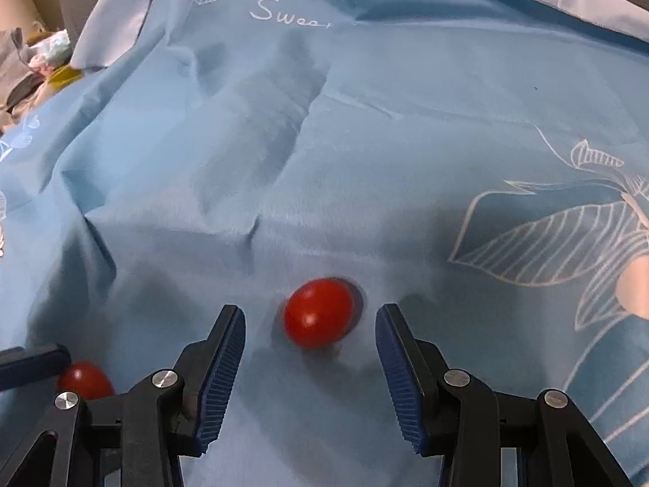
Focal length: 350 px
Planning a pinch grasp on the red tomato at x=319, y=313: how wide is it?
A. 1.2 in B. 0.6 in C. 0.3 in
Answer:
A. 1.2 in
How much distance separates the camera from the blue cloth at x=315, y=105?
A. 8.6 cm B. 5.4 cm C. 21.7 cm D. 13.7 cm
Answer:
C. 21.7 cm
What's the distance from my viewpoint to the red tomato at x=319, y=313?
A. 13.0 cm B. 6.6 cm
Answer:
A. 13.0 cm
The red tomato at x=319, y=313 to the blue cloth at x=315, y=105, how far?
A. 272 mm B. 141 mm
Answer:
B. 141 mm
